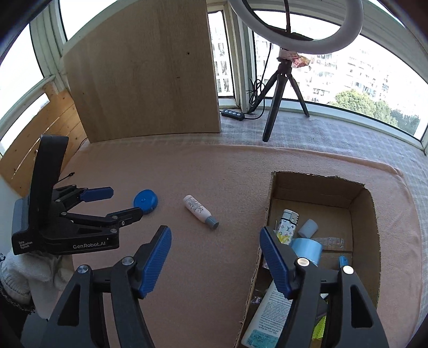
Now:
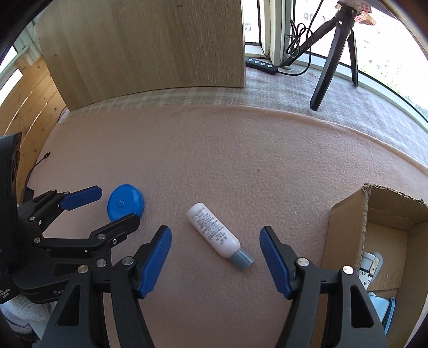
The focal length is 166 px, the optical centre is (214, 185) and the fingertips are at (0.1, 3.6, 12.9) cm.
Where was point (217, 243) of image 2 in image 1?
[198, 212]
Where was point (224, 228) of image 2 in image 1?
[202, 206]
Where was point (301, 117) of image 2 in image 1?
[253, 147]
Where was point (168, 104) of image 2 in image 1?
[171, 144]
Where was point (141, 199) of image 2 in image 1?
[156, 197]
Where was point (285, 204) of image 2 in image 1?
[238, 195]
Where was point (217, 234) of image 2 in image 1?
[198, 208]
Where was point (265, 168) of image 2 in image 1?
[227, 178]
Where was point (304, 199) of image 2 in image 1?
[251, 192]
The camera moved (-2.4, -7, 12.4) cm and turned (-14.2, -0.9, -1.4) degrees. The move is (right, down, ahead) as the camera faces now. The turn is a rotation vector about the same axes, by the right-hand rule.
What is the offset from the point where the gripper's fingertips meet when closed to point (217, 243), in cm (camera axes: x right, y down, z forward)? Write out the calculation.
Match in image 1: (198, 212)
Lens distortion: small
With the camera's turn undone = (198, 212) rotated by (14.2, 0.9, 1.4) degrees = (201, 170)
Shift in y = 170 - 243 = -73 px
Pixels from centre = 170 - 185 = -15 px
Depth = (focal length * move down - pixels from centre * move ahead) / shift = (166 * (-7) - (-15) * 12.4) / (-73) = (-1162 - (-186)) / (-73) = -976 / (-73) = 13.4 cm
Right of the camera: about 0.2 cm
Down from the camera: about 4.8 cm
Offset = (right, down, depth) - fingertips = (0.2, 4.8, 13.4) - (0.1, 3.6, 12.9) = (0.1, 1.2, 0.5) cm
Between the fingers? maybe
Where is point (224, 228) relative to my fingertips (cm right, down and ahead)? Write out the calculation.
Match in image 1: (202, 206)
Lens distortion: small
With the camera's turn undone = (202, 206) rotated by (14.2, 0.9, 1.4) degrees = (205, 164)
Shift in y = 164 - 228 = -64 px
Pixels from centre = 164 - 185 = -21 px
Depth = (focal length * move down - pixels from centre * move ahead) / shift = (166 * (-7) - (-21) * 12.4) / (-64) = (-1162 - (-260.4)) / (-64) = -901.6 / (-64) = 14.1 cm
Right of the camera = (x - centre x) * depth / focal length = (224 - 214) * 14.1 / 166 = 0.8 cm
Down from the camera = (y - centre y) * depth / focal length = (228 - 185) * 14.1 / 166 = 3.7 cm
Offset = (right, down, depth) - fingertips = (0.8, 3.7, 14.1) - (0.1, 3.6, 12.9) = (0.7, 0.1, 1.2) cm
Between the fingers? maybe
